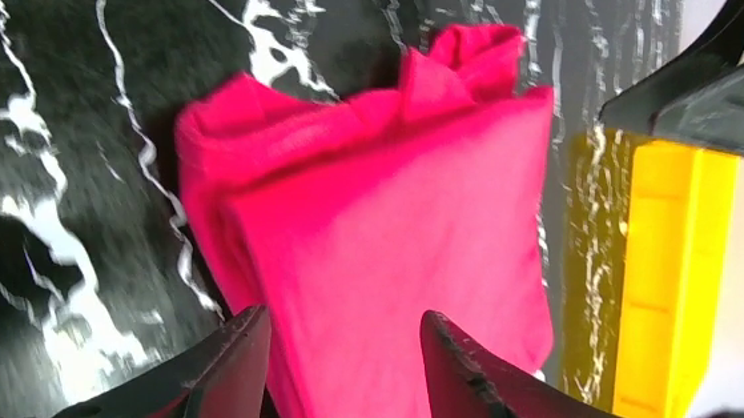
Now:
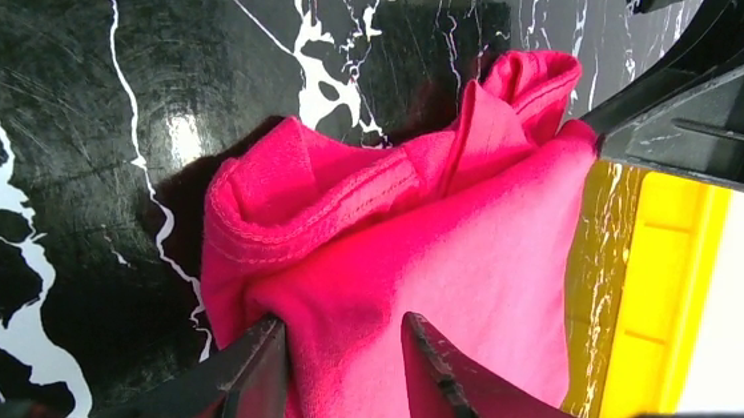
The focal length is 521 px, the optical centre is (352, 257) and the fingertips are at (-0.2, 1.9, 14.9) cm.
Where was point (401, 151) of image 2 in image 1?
[345, 102]
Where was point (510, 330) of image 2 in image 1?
[470, 267]
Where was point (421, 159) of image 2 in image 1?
[364, 109]
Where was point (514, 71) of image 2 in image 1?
[457, 41]
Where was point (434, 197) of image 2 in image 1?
[381, 141]
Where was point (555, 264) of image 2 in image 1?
[523, 217]
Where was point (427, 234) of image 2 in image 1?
[377, 172]
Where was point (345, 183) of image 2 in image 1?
[292, 120]
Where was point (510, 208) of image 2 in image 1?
[459, 156]
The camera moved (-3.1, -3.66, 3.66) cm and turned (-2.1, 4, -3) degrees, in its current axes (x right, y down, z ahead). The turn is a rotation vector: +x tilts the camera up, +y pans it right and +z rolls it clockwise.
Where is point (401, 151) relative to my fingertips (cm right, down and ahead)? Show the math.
Match in image 1: (345, 102)
Lens distortion: small
Corrected for the turn = (345, 102) rotated by (2.1, -4, 3) degrees = (317, 79)
Shift in x = 317 - 401 = -84 px
Pixels from centre = 317 - 352 = -35 px
Depth = (focal length * move right - pixels from centre * move ahead) / shift = (521 * (-3.1) - (-35) * 3.66) / (-84) = (-1615.1 - (-128.1)) / (-84) = -1487 / (-84) = 17.7 cm
Right of the camera = (x - centre x) * depth / focal length = (401 - 352) * 17.7 / 521 = 1.7 cm
Down from the camera = (y - centre y) * depth / focal length = (151 - 257) * 17.7 / 521 = -3.6 cm
From the fingertips = (right, down, depth) - fingertips = (1.7, -3.6, 17.7) - (-0.2, 1.9, 14.9) = (1.9, -5.5, 2.8) cm
Between the fingers? no
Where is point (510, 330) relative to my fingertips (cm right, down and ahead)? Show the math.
Match in image 1: (470, 267)
Lens distortion: small
Corrected for the turn = (470, 267) rotated by (2.1, -4, 3) degrees = (432, 253)
Shift in x = 432 - 510 = -78 px
Pixels from centre = 432 - 352 = 80 px
Depth = (focal length * move right - pixels from centre * move ahead) / shift = (521 * (-3.1) - 80 * 3.66) / (-78) = (-1615.1 - 292.8) / (-78) = -1907.9 / (-78) = 24.5 cm
Right of the camera = (x - centre x) * depth / focal length = (510 - 352) * 24.5 / 521 = 7.4 cm
Down from the camera = (y - centre y) * depth / focal length = (330 - 257) * 24.5 / 521 = 3.4 cm
From the fingertips = (right, down, depth) - fingertips = (7.4, 3.4, 24.5) - (-0.2, 1.9, 14.9) = (7.6, 1.5, 9.6) cm
Between the fingers? no
